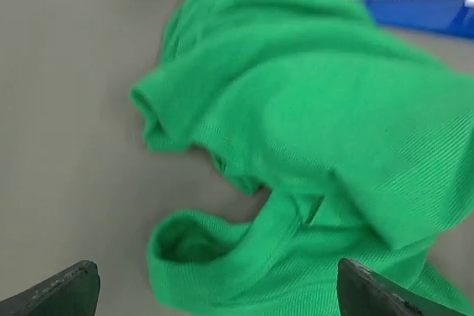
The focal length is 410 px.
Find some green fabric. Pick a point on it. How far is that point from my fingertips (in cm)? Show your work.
Where the fingertips would meet: at (215, 269), depth ≈ 14.9 cm
Green fabric: at (377, 144), depth ≈ 21.2 cm
Ahead = object depth - fingertip depth = 21.2 - 14.9 = 6.3 cm
Right of the fingertips ≈ 8.4 cm
Down from the fingertips ≈ -5.6 cm
Straight-line distance = sqrt(ahead^2 + right^2 + down^2) = sqrt(6.3^2 + 8.4^2 + (-5.6)^2) = 11.9 cm
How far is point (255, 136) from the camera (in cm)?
23.0
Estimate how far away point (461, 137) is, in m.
0.199
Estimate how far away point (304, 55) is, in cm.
22.2
